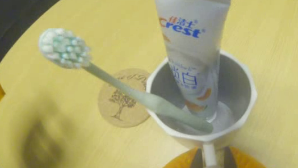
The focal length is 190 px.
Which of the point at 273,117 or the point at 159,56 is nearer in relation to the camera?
the point at 273,117

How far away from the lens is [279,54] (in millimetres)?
222

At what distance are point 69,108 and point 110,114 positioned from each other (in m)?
0.095

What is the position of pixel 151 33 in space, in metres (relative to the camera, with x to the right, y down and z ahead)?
(0.001, -0.103, 0.326)

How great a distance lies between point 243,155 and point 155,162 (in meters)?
0.128

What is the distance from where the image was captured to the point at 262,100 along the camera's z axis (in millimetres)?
201

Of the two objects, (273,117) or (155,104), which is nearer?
(155,104)

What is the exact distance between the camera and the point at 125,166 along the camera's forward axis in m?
0.222

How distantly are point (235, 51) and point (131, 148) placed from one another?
0.731 feet

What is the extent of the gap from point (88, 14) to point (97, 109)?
309 millimetres

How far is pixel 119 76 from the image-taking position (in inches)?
11.55

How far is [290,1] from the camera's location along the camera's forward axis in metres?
0.269

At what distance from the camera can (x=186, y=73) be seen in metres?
0.122

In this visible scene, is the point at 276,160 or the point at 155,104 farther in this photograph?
the point at 276,160

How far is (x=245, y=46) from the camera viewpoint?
25.1cm

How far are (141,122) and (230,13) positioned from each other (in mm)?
270

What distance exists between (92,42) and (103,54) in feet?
0.198

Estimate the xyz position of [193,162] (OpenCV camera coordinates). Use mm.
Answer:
(27, 63, 116)

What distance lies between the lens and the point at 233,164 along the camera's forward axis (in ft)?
0.341

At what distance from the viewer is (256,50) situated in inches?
9.47

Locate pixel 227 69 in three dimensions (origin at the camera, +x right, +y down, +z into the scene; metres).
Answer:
(0.069, -0.014, 0.151)

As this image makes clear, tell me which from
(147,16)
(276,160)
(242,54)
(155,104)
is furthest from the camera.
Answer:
(147,16)

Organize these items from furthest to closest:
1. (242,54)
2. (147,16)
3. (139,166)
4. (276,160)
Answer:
(147,16)
(242,54)
(139,166)
(276,160)
